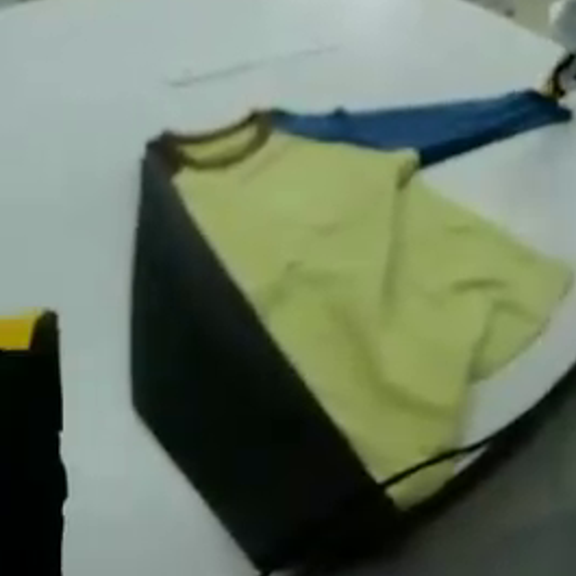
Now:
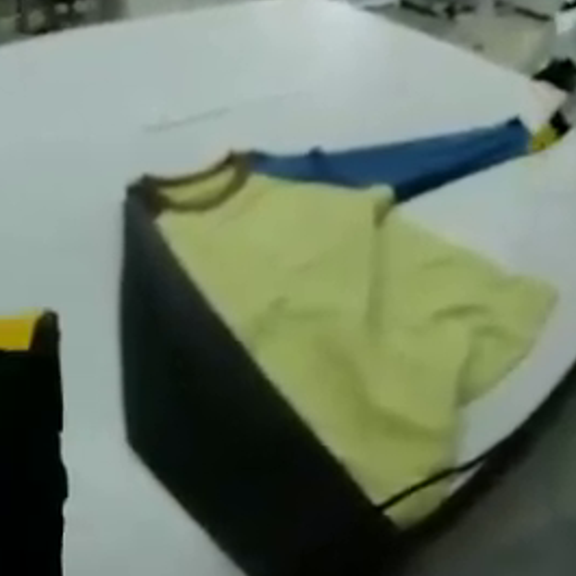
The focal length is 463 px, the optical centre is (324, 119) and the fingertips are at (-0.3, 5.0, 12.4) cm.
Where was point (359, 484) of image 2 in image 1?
[363, 460]
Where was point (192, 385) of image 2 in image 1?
[201, 350]
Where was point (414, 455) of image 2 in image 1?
[420, 432]
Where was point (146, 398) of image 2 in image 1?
[155, 364]
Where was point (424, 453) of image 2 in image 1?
[431, 431]
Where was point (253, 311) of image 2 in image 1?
[268, 275]
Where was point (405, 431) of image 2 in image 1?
[413, 406]
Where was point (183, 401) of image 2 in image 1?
[192, 366]
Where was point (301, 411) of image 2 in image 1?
[309, 381]
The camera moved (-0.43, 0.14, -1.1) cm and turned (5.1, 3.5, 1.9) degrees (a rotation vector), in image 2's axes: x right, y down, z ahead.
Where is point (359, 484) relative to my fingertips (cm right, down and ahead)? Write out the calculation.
Same point in image 1: (363, 460)
Lens distortion: too large to triangulate
Estimated depth: about 22.3 cm
Right of the camera: about 2.2 cm
Down from the camera: about 23.0 cm
Offset = (right, down, depth) - fingertips = (2.2, 23.0, 22.3) - (-0.3, 5.0, 12.4) = (2.5, 18.0, 9.9) cm
Between the fingers? no
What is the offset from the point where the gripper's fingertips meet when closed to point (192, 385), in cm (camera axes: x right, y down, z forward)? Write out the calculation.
Same point in image 1: (201, 350)
Lens distortion: too large to triangulate
Estimated depth: about 28.1 cm
Right of the camera: about -9.4 cm
Down from the camera: about 19.0 cm
Offset = (right, down, depth) - fingertips = (-9.4, 19.0, 28.1) - (-0.3, 5.0, 12.4) = (-9.1, 14.0, 15.7) cm
Between the fingers? no
